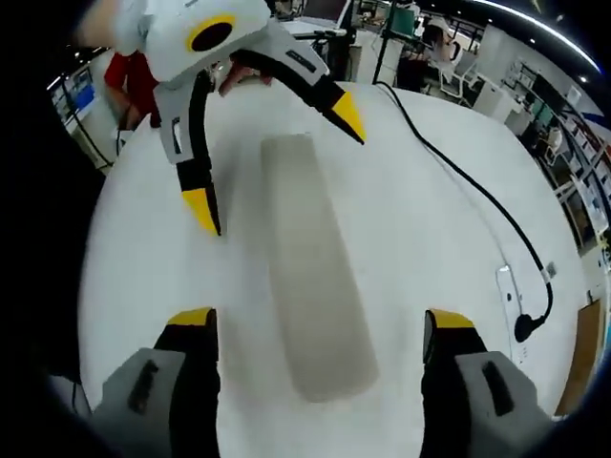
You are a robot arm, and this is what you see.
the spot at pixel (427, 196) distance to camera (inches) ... 8.4
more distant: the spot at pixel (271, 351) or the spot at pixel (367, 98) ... spot at pixel (367, 98)
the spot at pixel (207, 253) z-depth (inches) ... 6.4
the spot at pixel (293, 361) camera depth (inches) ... 4.8
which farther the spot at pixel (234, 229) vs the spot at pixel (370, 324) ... spot at pixel (234, 229)
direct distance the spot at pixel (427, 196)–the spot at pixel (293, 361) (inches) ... 8.6
